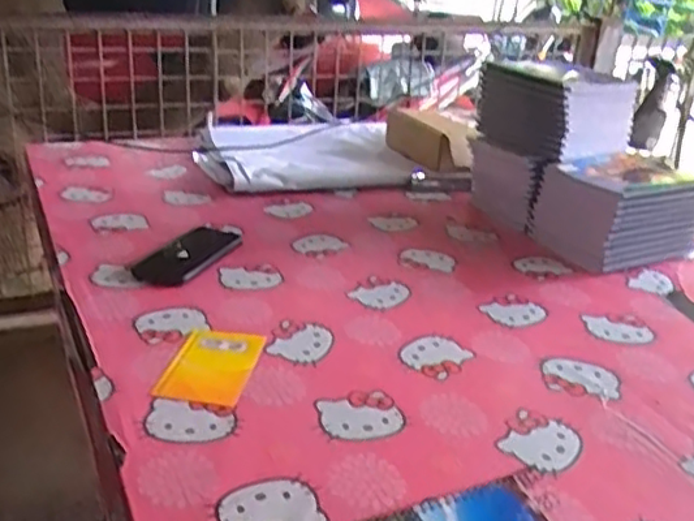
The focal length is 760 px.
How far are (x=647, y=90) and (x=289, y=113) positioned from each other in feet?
3.64

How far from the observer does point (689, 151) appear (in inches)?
90.57

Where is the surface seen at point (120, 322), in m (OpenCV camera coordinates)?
(-0.250, 0.068, 0.847)

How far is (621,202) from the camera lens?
3.277 ft

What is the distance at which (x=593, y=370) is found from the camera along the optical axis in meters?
0.81

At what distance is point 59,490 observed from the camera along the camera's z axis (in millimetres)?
1729

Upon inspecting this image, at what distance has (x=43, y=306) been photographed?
1563 millimetres

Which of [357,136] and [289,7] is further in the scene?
[289,7]

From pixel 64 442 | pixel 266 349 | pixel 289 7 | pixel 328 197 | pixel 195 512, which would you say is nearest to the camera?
pixel 195 512

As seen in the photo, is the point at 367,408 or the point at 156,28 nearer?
the point at 367,408

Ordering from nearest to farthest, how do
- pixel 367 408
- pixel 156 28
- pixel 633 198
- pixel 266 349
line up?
pixel 367 408 → pixel 266 349 → pixel 633 198 → pixel 156 28

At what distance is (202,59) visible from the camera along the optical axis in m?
1.59

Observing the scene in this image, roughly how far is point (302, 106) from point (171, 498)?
1364mm

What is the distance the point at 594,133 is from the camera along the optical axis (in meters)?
1.15

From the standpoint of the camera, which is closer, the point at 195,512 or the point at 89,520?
the point at 195,512

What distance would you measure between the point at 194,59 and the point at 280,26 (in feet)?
0.64

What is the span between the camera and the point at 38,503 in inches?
68.24

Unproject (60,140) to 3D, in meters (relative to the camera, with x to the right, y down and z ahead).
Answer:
(-0.573, -0.241, 1.542)

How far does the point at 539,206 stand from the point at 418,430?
54.4cm

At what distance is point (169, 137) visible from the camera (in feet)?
5.24

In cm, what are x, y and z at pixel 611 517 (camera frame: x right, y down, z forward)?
(21.2, 20.6, 59.8)

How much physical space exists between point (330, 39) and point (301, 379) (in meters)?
1.13

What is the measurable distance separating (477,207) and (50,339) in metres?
0.89
